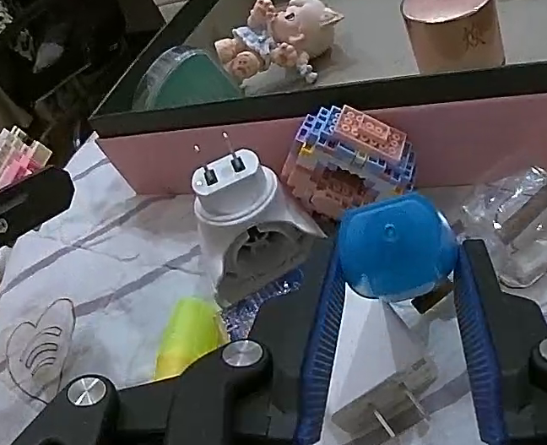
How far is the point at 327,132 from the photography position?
0.633 feet

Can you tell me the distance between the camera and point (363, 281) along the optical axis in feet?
0.372

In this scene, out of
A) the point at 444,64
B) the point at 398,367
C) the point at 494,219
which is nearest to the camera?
the point at 398,367

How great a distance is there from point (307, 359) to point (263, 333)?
0.010m

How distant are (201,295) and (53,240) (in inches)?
5.60

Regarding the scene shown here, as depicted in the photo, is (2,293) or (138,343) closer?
(138,343)

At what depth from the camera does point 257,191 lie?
0.676ft

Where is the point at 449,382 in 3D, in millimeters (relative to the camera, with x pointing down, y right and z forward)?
(56, 56, 165)

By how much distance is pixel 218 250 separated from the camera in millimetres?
213

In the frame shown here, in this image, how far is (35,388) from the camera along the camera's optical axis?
0.246 m

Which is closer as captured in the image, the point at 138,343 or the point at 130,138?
the point at 138,343

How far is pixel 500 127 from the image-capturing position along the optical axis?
182mm

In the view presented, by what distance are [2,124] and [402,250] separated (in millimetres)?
2760

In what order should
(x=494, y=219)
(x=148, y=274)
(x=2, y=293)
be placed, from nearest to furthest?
(x=494, y=219), (x=148, y=274), (x=2, y=293)

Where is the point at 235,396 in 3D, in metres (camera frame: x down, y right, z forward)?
(0.027, -0.007, 0.077)

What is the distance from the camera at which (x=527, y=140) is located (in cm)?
18.1

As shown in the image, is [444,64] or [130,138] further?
[130,138]

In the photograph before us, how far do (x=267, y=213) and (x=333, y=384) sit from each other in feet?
0.238

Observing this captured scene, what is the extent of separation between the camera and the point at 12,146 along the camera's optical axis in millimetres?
205

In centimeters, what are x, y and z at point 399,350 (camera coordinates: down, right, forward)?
(4.3, 3.9, 16.4)

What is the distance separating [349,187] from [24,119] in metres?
2.655

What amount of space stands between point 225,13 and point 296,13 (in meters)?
0.105

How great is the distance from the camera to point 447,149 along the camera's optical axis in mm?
201
